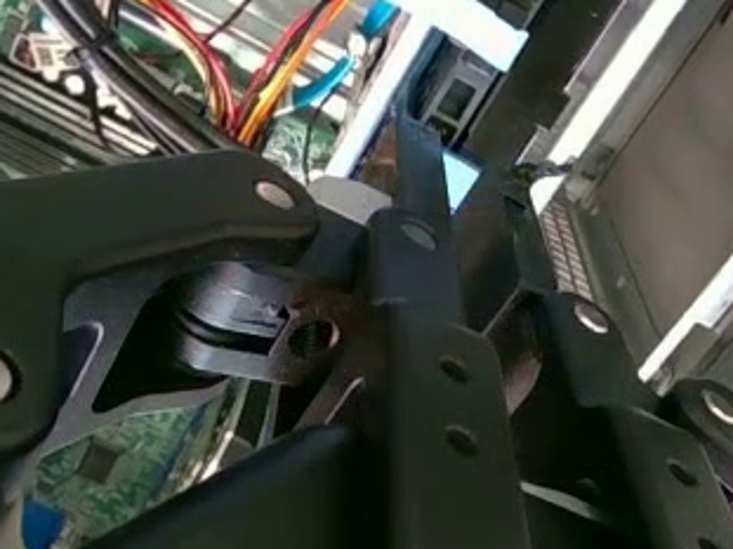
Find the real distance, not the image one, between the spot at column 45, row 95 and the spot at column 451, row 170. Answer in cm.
19.6 centimeters
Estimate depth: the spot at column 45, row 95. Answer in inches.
13.1 inches
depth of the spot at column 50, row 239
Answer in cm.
8.7 centimeters
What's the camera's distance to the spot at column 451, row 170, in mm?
193 millimeters
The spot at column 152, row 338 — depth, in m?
0.109 meters
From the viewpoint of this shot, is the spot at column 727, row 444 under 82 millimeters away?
No
